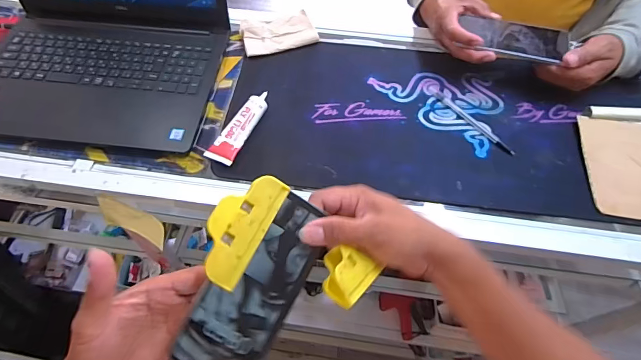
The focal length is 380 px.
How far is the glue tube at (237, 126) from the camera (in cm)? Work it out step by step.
Edges: (266, 91), (209, 159)
Actual size across the view ≈ 13.0 cm
Size in the image = √((266 − 209)² + (159 − 91)²) = 89 px
Distance = focal length × actual size / size in the image = 380 × 13.0 / 89 = 55.5 cm
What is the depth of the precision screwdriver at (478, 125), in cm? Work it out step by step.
Edges: (436, 92), (514, 155)
Actual size across the view ≈ 15.4 cm
Size in the image = √((514 − 436)² + (155 − 92)²) = 100 px
Distance = focal length × actual size / size in the image = 380 × 15.4 / 100 = 58.5 cm
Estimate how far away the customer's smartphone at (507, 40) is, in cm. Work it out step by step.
Edges: (459, 23), (569, 46)
Actual size across the view ≈ 17.4 cm
Size in the image = √((569 − 459)² + (46 − 23)²) = 112 px
Distance = focal length × actual size / size in the image = 380 × 17.4 / 112 = 59.0 cm
